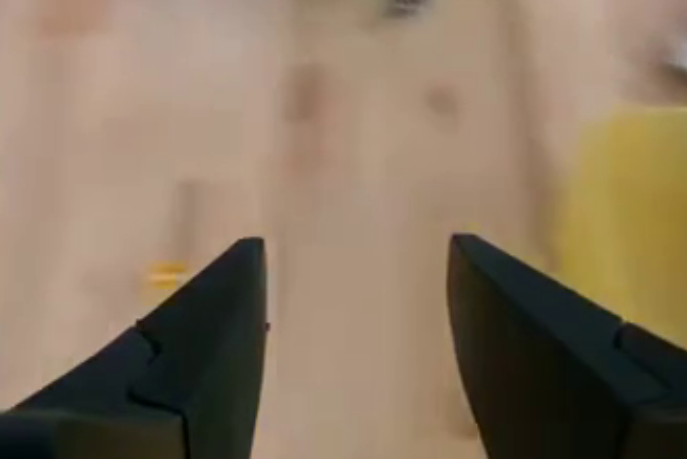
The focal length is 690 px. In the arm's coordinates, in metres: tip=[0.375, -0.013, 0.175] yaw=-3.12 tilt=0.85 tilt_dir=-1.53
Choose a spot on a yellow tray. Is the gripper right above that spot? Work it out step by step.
Yellow tray: pixel (667, 160)
Spot straight below the gripper: (343, 427)
Error right in the picture ~ 0.137 m
Error up in the picture ~ 0.101 m
Picture right, in the arm's axes = (cos(yaw), sin(yaw)) = (cos(-3.12), sin(-3.12)) = (-1.000, -0.022)
Picture up, in the arm's axes = (-sin(yaw), cos(yaw)) = (0.022, -1.000)
Move = error right * picture right + error up * picture up = 0.137 * (-1.000, -0.022) + 0.101 * (0.022, -1.000) = (-0.135, -0.104) m
Goal = tip + move = (0.375, -0.013) + (-0.135, -0.104) = (0.240, -0.117) m
Length of the move = sqrt((-0.135)**2 + (-0.104)**2) = 0.170 m
Lined up (within 0.02 m)? 0.170 >= 0.02, so no
